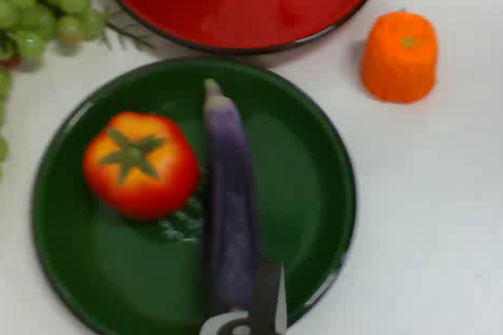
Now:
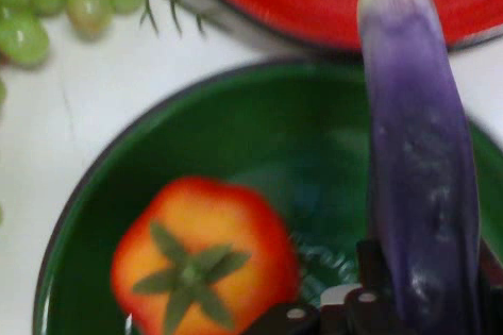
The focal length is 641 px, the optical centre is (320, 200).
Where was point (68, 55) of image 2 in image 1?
[56, 64]
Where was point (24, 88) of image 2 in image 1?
[25, 81]
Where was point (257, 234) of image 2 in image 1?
[173, 135]
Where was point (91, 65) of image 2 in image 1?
[68, 67]
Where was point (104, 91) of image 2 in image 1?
[76, 82]
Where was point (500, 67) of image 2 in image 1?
[314, 64]
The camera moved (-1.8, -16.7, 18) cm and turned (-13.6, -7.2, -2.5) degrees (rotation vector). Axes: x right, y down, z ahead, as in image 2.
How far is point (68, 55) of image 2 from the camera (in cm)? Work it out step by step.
In image 1: (56, 64)
Lens distortion: small
Without the rotation = (56, 64) rotated by (13.6, 7.2, 2.5) degrees = (138, -107)
Parallax in y = -107 - 55 = -162 px
Pixels from centre = -107 - 200 = -307 px
Depth = (focal length × move down - pixels from centre × move ahead) / parallax = (641 × (-16.7) - (-307) × 18) / (-162) = (-10704.7 - (-5526)) / (-162) = -5178.7 / (-162) = 32.0 cm
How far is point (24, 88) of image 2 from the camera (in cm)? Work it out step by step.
In image 1: (25, 81)
Lens distortion: small
Without the rotation = (25, 81) rotated by (13.6, 7.2, 2.5) degrees = (109, -88)
Parallax in y = -88 - 88 = -176 px
Pixels from centre = -88 - 200 = -288 px
Depth = (focal length × move down - pixels from centre × move ahead) / parallax = (641 × (-16.7) - (-288) × 18) / (-176) = (-10704.7 - (-5184)) / (-176) = -5520.7 / (-176) = 31.4 cm
